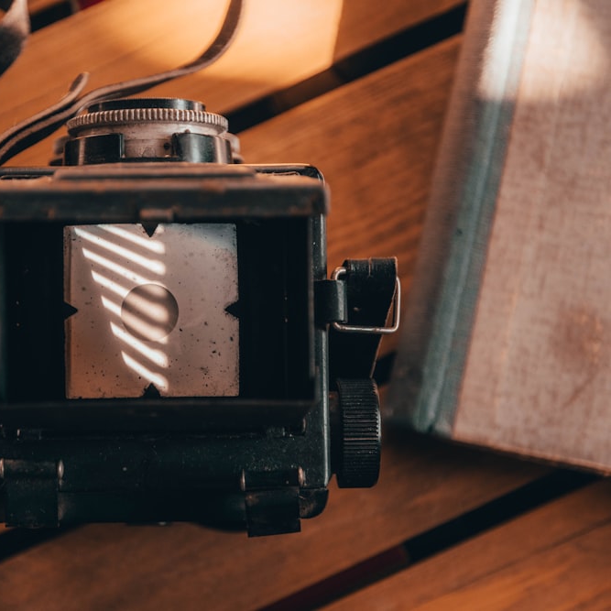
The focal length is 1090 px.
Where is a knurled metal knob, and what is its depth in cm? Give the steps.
Pixel: (358, 433)
Opposite edges: (358, 379), (358, 487)
Size in pixels = 487 - 379 = 108 px
True size ≈ 2.8 cm
Distance = focal length * true size / size in pixels = 1090 * 2.8 / 108 = 28.3 cm
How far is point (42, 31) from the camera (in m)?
0.351
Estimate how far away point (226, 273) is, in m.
0.271
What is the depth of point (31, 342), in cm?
27.2
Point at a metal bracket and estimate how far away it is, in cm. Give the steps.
Pixel: (372, 329)
Opposite edges: (331, 277), (400, 321)
Size in pixels = sqrt((400 - 331)^2 + (321 - 277)^2) = 82 px
True size ≈ 2.2 cm
Distance = focal length * true size / size in pixels = 1090 * 2.2 / 82 = 29.2 cm
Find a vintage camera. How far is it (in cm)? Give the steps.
Pixel: (166, 332)
Opposite edges: (8, 168), (323, 505)
Size in pixels = sqrt((323 - 8)^2 + (505 - 168)^2) = 461 px
True size ≈ 11.5 cm
Distance = focal length * true size / size in pixels = 1090 * 11.5 / 461 = 27.2 cm
